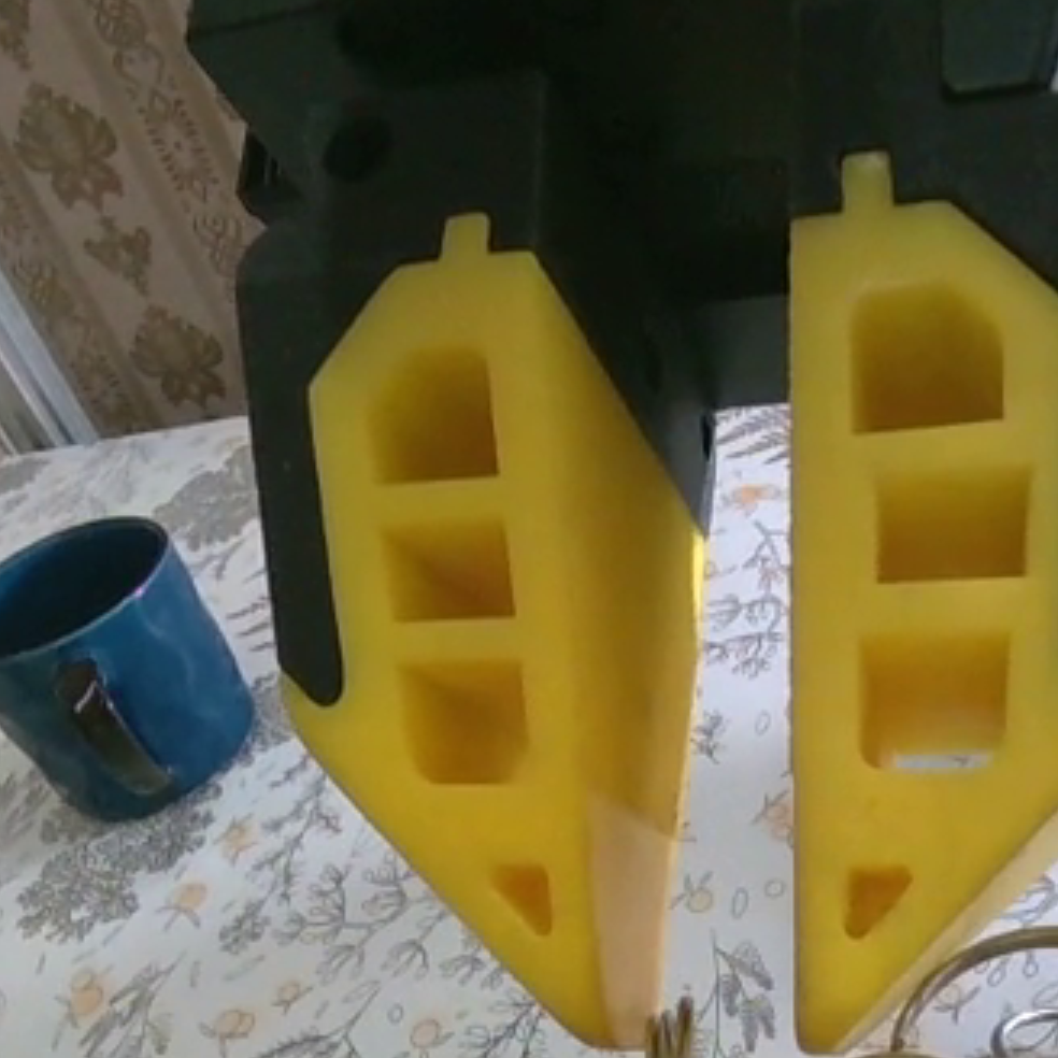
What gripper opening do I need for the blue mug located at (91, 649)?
8.1 cm

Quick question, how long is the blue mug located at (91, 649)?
11.7 cm

